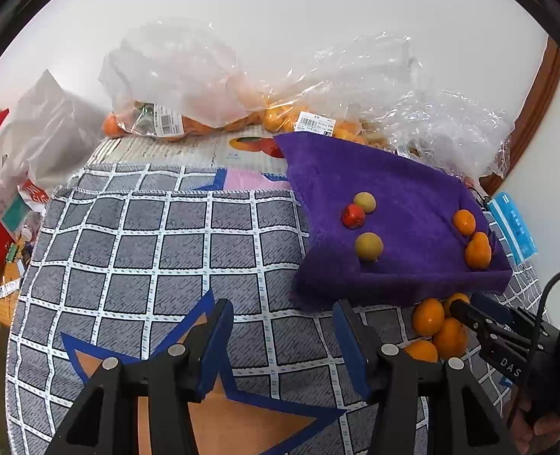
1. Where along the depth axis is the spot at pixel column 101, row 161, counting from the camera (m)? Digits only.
0.231
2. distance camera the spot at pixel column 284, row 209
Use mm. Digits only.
225
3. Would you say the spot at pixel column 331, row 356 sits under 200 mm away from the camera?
yes
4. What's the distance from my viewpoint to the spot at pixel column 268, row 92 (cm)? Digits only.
31.9
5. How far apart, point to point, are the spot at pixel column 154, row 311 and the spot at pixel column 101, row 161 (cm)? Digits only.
22.2
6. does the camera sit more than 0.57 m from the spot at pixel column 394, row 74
no
